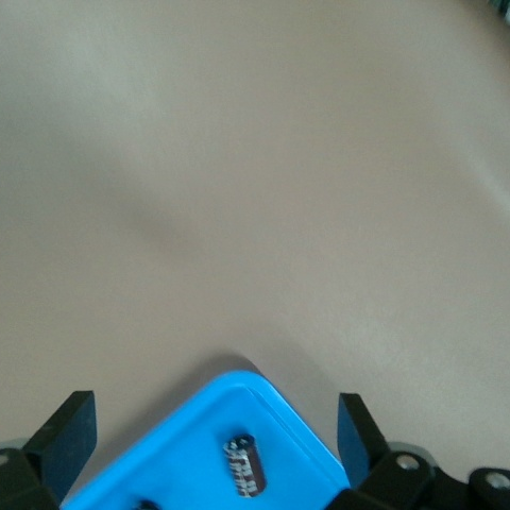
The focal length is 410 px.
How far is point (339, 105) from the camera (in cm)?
37.5
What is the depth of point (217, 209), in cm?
37.7
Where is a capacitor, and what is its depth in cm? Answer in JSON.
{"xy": [243, 465], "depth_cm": 37.1}
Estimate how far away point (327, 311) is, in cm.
38.8
